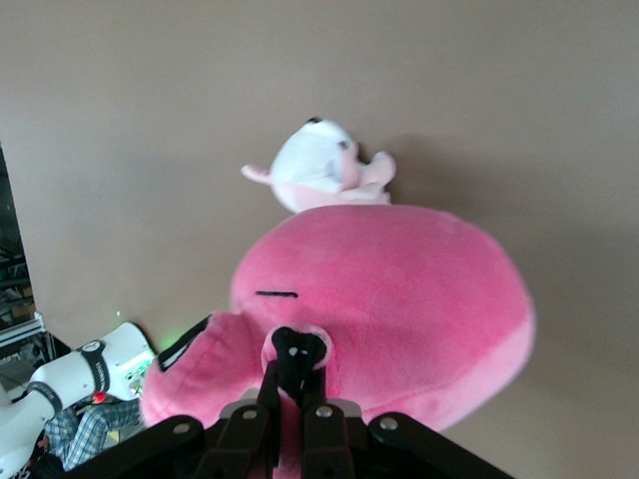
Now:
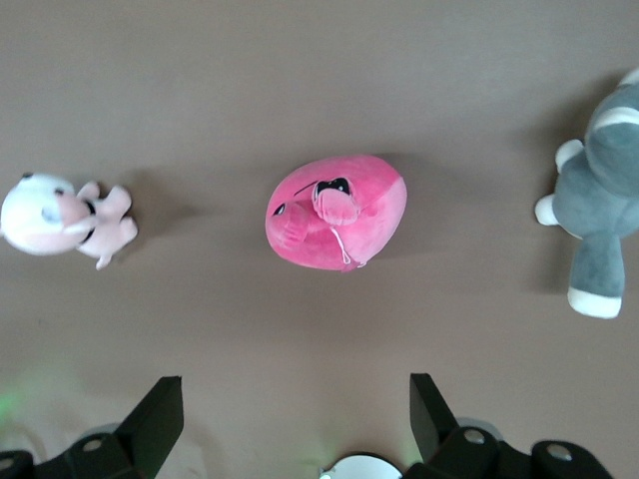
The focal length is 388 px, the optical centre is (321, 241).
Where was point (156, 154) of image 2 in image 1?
[447, 121]
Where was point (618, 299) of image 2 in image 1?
out of view
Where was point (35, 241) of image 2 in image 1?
[302, 196]
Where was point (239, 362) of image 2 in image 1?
hidden
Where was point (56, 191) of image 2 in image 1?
[341, 144]
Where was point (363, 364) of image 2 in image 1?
out of view
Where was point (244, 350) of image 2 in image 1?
hidden
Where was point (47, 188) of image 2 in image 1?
[333, 138]
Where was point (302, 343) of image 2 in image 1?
[564, 409]
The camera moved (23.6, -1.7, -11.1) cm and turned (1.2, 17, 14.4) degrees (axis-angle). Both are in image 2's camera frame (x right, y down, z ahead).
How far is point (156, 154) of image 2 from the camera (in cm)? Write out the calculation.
Match in image 1: (447, 121)
Lens distortion: small
With the camera's turn undone = (447, 121) rotated by (-1.2, -17, -14.4) degrees = (298, 122)
Shift in x = 298 − 156 = 142 px
Pixels from centre = 298 − 321 = -23 px
Depth = (focal length × move right − pixels from centre × move ahead) / shift = (388 × 23.6 − (-23) × (-11.1)) / 142 = (9156.8 − 255.3) / 142 = 8901.5 / 142 = 62.7 cm
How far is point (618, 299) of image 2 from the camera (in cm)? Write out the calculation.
Match in image 1: out of view, so can't triangulate
Depth by eye ≈ 43.0 cm
